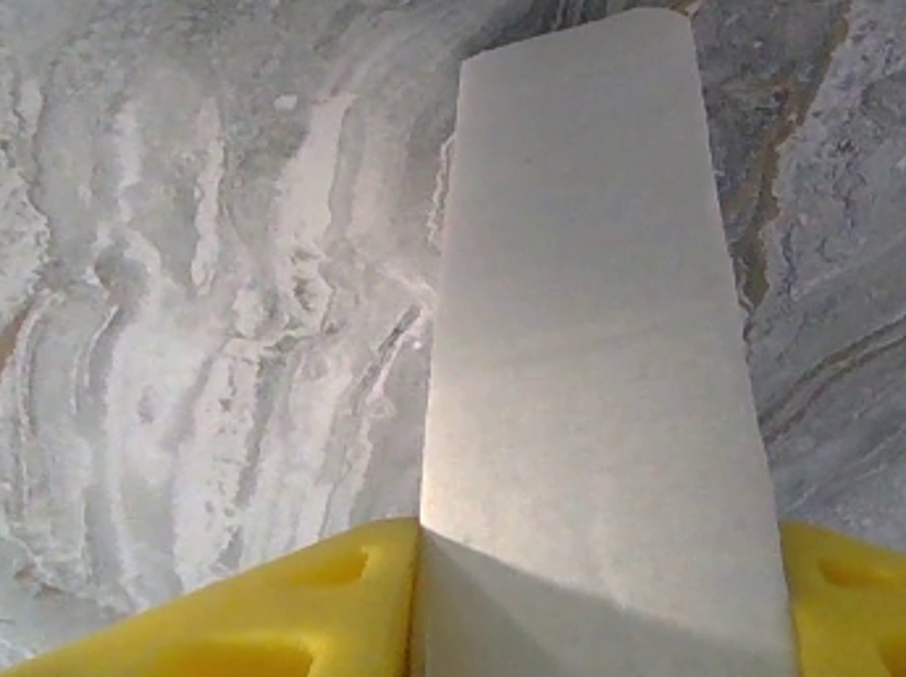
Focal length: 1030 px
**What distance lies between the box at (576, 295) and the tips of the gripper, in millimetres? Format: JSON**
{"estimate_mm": 26}

